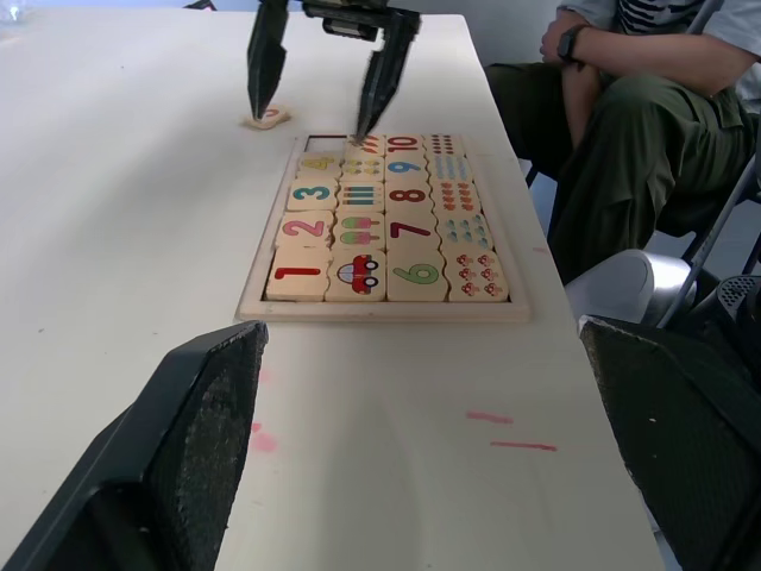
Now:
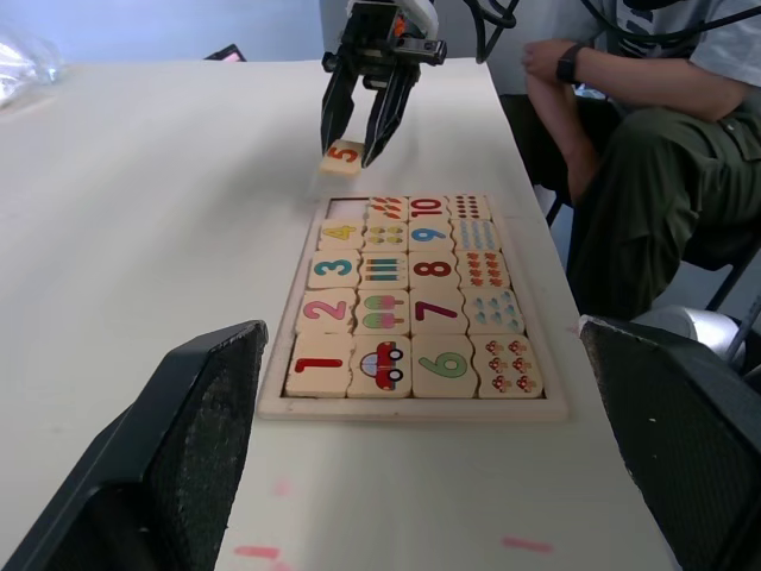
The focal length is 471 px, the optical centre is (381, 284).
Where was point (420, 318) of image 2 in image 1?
[395, 235]
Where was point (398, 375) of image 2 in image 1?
[374, 282]
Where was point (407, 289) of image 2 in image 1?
[383, 212]
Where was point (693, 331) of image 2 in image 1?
[650, 271]
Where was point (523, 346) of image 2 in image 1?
[492, 259]
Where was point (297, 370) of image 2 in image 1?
[277, 277]
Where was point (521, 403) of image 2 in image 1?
[488, 306]
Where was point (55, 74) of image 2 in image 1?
[17, 13]
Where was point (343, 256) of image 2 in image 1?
[321, 183]
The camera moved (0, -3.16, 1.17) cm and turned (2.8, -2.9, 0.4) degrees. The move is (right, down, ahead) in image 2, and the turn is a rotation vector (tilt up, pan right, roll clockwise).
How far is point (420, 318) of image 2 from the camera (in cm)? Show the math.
In image 1: (395, 235)
Lens distortion: small
With the camera's turn undone = (395, 235) rotated by (-2.8, 2.9, -0.4) degrees = (419, 258)
Disparity in y = 258 - 318 = -60 px
Pixels from centre = 258 - 284 = -26 px
Depth = (focal length * move down - pixels from centre * move ahead) / disparity = (471 * (-3.16) - (-26) * 1.17) / (-60) = (-1488.36 - (-30.42)) / (-60) = -1457.94 / (-60) = 24.3 cm
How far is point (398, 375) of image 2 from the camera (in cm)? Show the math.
In image 1: (374, 282)
Lens distortion: small
With the camera's turn undone = (374, 282) rotated by (-2.8, 2.9, -0.4) degrees = (398, 305)
Disparity in y = 305 - 375 = -70 px
Pixels from centre = 305 - 284 = 21 px
Depth = (focal length * move down - pixels from centre * move ahead) / disparity = (471 * (-3.16) - 21 * 1.17) / (-70) = (-1488.36 - 24.57) / (-70) = -1512.93 / (-70) = 21.6 cm
